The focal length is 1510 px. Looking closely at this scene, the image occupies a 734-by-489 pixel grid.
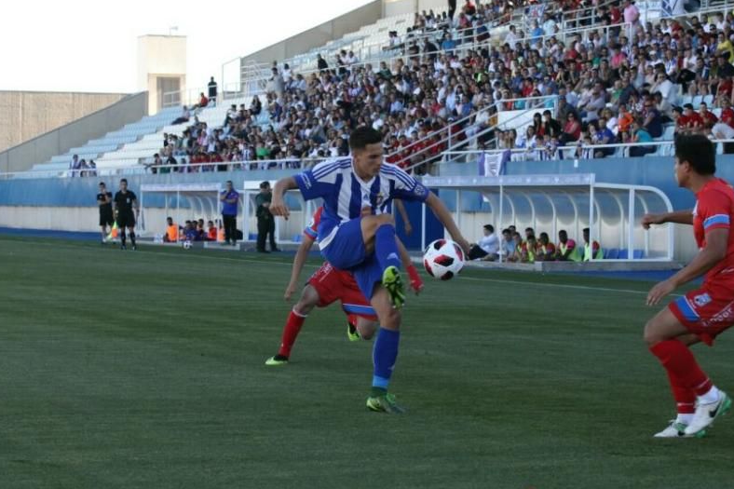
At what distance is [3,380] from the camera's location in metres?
11.1

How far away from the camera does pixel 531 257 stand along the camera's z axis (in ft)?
98.4

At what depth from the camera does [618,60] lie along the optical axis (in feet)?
115

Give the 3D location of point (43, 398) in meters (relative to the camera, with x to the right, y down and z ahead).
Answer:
(-2.17, 1.03, 10.14)

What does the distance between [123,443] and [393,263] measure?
2363mm

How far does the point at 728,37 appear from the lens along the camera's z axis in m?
32.0

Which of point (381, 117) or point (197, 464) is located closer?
point (197, 464)

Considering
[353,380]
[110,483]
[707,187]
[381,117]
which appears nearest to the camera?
[110,483]

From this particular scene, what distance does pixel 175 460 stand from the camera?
769cm

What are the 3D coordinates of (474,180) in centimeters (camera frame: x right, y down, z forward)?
(225, -134, 3154)

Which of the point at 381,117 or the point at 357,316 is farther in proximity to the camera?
the point at 381,117

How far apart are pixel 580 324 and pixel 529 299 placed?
14.1 ft

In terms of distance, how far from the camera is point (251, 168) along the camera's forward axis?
157ft

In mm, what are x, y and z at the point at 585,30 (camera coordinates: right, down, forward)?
(5740, -5630, 39650)

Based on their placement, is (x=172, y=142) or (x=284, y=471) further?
(x=172, y=142)

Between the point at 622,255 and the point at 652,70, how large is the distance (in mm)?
4728

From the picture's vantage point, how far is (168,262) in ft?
105

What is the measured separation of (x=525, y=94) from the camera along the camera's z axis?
3785 cm

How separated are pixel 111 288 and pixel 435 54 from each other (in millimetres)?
25629

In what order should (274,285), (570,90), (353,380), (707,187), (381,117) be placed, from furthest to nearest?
(381,117), (570,90), (274,285), (353,380), (707,187)

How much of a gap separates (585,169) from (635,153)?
1262mm

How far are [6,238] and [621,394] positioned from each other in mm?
39918

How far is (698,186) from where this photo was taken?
8436mm
